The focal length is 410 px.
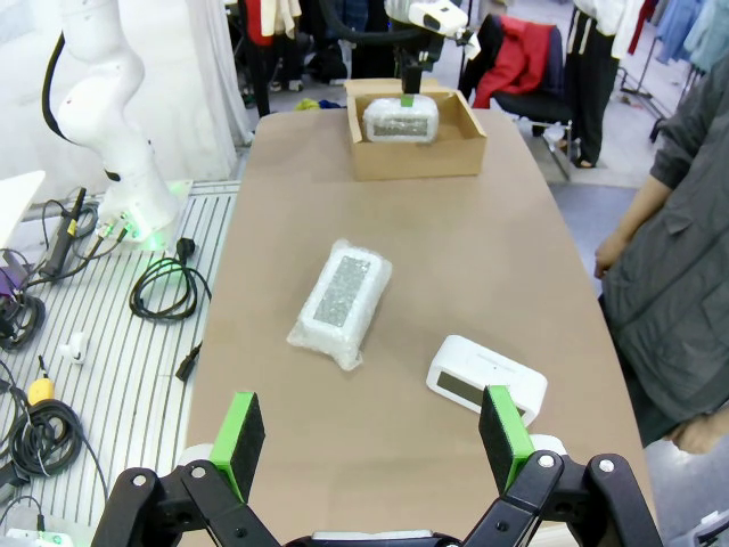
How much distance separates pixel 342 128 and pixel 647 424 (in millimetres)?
884

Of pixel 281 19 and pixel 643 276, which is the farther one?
pixel 281 19

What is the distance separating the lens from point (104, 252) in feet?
2.635

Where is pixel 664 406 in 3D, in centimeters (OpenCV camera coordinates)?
(52.1, 21.7, 56.8)

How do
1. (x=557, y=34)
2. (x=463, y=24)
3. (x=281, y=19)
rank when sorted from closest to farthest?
(x=463, y=24)
(x=281, y=19)
(x=557, y=34)

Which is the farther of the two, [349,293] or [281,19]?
[281,19]

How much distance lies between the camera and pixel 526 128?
2.561 meters

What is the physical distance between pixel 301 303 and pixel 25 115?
2.014 metres

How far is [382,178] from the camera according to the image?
0.757 meters

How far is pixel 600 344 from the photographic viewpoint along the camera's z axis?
0.540 meters

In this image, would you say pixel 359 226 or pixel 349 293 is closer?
pixel 349 293

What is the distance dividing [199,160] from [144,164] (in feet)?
4.277

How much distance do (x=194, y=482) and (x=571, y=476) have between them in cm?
9.6

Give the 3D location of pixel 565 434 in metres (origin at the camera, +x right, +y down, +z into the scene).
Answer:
(0.255, 0.195, 0.464)

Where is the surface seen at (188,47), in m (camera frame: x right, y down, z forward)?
(-0.752, -0.994, 1.462)

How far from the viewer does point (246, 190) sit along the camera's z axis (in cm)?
75.0

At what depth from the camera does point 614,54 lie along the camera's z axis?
166.6cm

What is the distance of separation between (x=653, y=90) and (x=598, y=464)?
4392mm

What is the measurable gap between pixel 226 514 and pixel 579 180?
2.577m

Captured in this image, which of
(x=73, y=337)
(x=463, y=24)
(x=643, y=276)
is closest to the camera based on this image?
(x=463, y=24)

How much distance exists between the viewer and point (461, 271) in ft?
2.053

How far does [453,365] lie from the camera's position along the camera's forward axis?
0.454 m

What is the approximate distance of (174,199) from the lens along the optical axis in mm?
896
